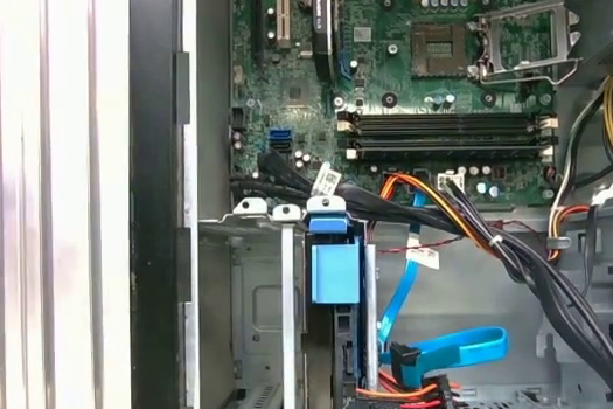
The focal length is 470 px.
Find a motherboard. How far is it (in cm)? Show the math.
Location: (359, 52)
Opposite edges: (232, 83), (550, 83)
Size in pixels = 550 - 232 = 318 px
Actual size ~ 23.8 cm
Depth = focal length * actual size / size in pixels = 470 * 23.8 / 318 = 35.2 cm
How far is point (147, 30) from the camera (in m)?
0.193
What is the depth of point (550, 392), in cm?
35.6
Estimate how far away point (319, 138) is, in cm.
34.7
